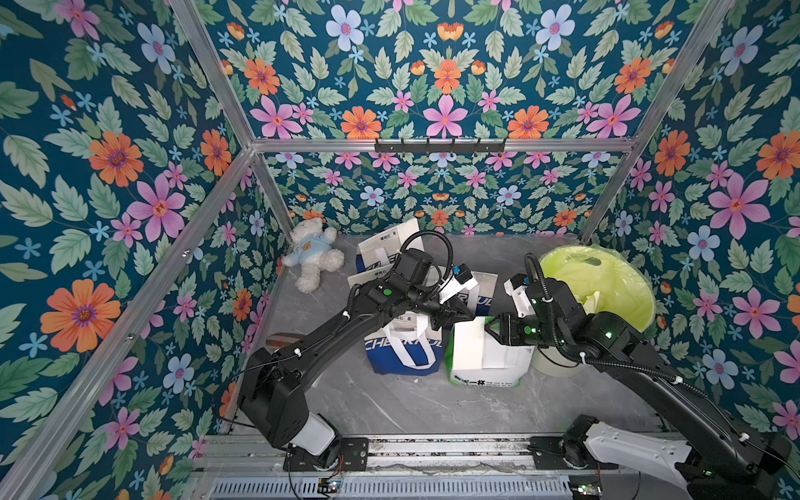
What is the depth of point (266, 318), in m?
1.049
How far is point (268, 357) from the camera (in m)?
0.442
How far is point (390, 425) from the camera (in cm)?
80.3
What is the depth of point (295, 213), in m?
1.182
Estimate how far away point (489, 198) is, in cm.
113.2
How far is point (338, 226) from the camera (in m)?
1.224
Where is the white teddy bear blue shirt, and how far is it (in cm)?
(313, 251), 107.8 cm
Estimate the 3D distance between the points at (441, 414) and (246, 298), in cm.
69.7
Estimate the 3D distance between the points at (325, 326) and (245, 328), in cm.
63.6
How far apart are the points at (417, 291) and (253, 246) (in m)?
0.681
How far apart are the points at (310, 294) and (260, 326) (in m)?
0.194
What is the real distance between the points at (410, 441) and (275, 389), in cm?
48.9
